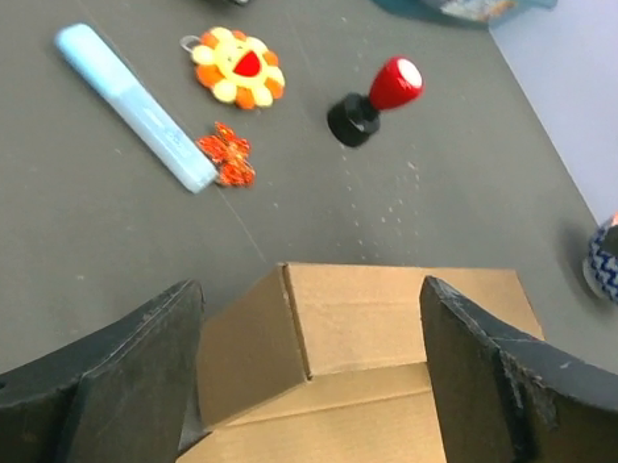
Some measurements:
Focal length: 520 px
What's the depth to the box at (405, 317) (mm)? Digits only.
246
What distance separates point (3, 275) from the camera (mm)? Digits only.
235
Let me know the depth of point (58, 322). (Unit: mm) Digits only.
241
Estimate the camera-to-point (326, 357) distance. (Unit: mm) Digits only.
210
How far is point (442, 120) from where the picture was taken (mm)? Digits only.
536
